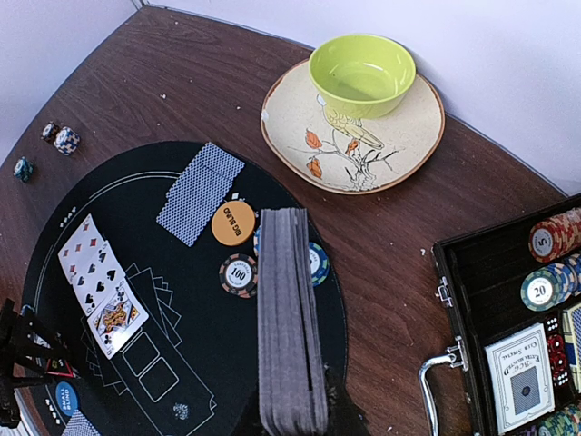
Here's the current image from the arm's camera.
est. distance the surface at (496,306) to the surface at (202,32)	0.58 m
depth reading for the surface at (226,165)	0.35 m
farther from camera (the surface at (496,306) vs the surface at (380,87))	The surface at (380,87)
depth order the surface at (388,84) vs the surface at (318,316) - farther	The surface at (388,84)
